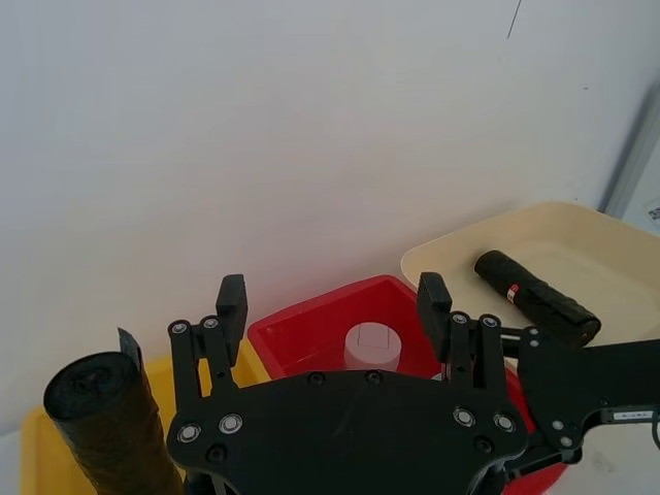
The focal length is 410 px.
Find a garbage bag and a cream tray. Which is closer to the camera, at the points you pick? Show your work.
Garbage bag: at (536, 297), depth ≈ 51.3 cm
Cream tray: at (619, 248), depth ≈ 62.2 cm
Depths: 51.3 < 62.2
Answer: garbage bag
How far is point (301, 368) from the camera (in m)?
0.45
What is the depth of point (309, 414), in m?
0.11
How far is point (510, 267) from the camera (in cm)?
56.4
